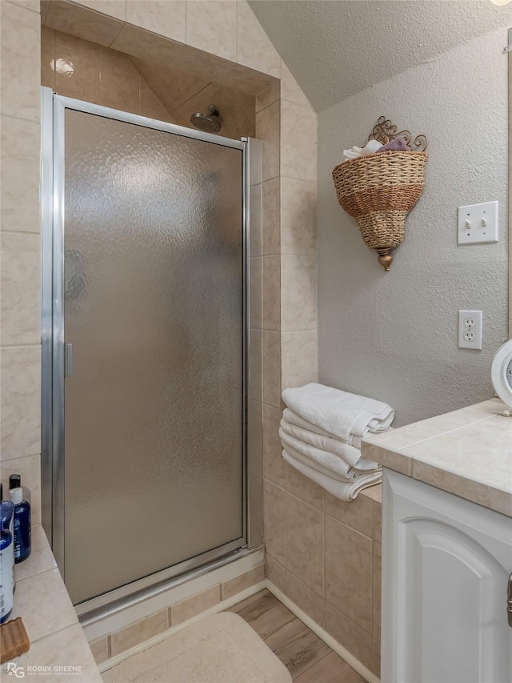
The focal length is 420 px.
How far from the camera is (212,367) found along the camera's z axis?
166 centimetres

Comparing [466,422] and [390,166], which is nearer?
[466,422]

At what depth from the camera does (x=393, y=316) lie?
1455mm

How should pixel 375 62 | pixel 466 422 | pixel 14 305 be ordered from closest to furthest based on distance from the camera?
pixel 466 422
pixel 14 305
pixel 375 62

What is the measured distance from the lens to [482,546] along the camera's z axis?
2.23ft

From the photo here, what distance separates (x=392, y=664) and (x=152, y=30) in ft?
6.02

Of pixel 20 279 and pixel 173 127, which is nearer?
pixel 20 279

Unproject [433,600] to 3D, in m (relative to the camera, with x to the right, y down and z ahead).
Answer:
(0.32, 0.46, 0.76)

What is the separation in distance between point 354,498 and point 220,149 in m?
1.36

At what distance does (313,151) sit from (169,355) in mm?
1011

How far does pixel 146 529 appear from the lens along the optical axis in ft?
4.99

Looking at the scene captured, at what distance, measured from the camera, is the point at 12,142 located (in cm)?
117

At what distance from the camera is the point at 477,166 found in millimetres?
1195

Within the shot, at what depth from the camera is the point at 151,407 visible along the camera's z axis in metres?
1.51

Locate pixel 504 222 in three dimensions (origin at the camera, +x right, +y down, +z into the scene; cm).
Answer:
(67, -32, 114)

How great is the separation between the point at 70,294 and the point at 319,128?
1175 millimetres

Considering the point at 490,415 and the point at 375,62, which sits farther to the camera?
the point at 375,62

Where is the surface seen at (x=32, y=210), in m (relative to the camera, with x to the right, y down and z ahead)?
(-0.64, -0.37, 1.21)

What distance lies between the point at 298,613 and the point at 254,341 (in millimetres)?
1068

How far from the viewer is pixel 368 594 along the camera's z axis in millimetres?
1327

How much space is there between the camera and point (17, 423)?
1210mm

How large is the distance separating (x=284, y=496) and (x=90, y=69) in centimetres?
220

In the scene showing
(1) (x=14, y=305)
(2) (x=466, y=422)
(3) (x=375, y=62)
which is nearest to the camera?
(2) (x=466, y=422)
